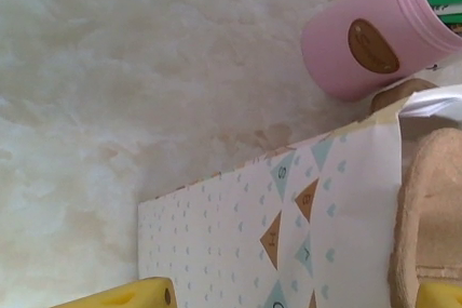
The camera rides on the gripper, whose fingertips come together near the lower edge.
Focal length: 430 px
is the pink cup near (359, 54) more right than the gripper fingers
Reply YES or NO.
YES.
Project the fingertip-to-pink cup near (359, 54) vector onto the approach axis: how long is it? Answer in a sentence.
The pink cup near (359, 54) lies ahead of the gripper tips, along the gripper axis, by 31.2cm.
